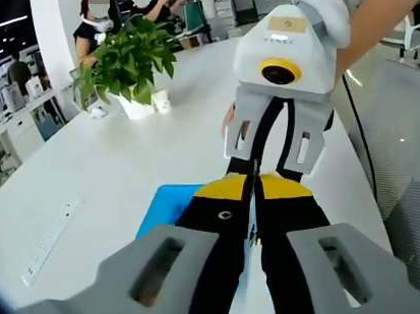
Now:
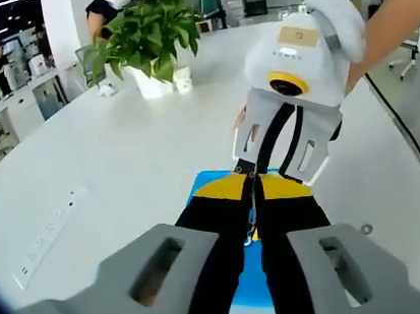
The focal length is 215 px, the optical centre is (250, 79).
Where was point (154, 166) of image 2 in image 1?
[134, 181]
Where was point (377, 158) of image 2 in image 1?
[325, 173]
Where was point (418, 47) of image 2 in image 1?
[405, 45]
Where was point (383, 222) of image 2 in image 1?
hidden
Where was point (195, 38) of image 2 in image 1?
[171, 61]
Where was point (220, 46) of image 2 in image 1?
[202, 62]
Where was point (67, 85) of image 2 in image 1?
[64, 106]
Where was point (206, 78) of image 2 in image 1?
[184, 98]
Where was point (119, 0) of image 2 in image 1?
[103, 23]
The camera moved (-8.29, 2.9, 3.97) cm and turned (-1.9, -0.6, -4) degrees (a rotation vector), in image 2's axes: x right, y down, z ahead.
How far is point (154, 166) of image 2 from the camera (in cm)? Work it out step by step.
Same point in image 1: (134, 181)
Lens distortion: too large to triangulate
Estimated depth ≈ 34.6 cm
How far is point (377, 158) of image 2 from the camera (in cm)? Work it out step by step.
Same point in image 1: (325, 173)
Lens distortion: too large to triangulate
Estimated depth ≈ 27.8 cm
